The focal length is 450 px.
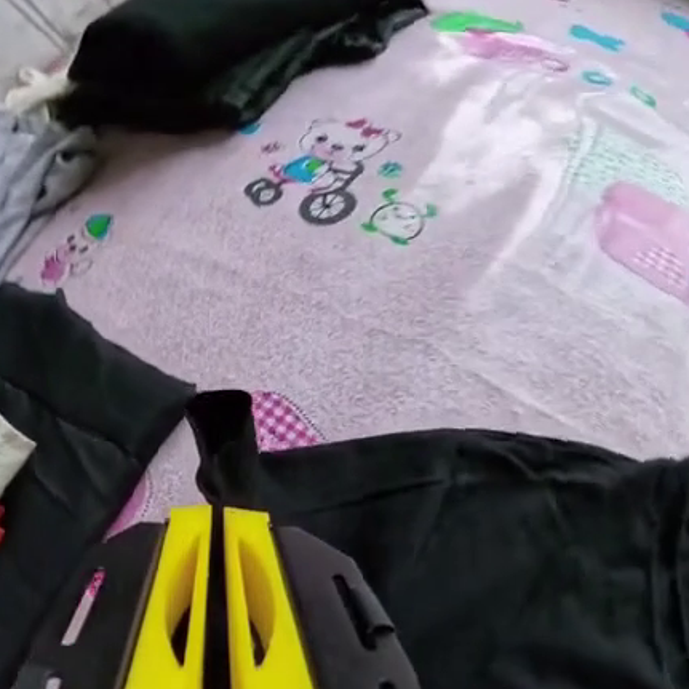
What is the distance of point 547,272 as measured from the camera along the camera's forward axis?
36.1 centimetres

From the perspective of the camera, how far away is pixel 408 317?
0.353 metres

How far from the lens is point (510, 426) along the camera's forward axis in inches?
11.60

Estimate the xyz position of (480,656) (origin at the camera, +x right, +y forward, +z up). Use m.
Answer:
(0.090, 0.214, -0.166)

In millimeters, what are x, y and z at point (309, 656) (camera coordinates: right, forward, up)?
(-4, 64, -53)

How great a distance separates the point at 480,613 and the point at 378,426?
13.6cm

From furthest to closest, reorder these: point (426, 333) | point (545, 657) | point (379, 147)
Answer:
1. point (379, 147)
2. point (426, 333)
3. point (545, 657)

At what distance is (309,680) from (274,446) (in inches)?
10.10

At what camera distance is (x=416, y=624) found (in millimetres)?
226

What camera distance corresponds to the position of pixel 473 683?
0.205 meters

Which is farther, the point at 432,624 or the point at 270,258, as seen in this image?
the point at 270,258

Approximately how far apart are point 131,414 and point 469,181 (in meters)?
0.369

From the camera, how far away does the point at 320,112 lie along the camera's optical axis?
0.545m

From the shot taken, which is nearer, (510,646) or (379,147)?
(510,646)

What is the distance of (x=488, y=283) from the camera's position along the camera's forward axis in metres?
0.361

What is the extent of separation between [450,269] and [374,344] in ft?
0.307

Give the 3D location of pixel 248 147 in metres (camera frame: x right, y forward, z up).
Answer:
(-0.100, 0.532, 0.242)

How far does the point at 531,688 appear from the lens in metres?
0.199

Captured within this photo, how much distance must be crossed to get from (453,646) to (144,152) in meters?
0.675

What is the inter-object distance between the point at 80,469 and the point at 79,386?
0.072m

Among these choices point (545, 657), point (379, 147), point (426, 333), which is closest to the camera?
point (545, 657)

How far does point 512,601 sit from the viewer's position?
230mm

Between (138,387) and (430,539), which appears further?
(138,387)
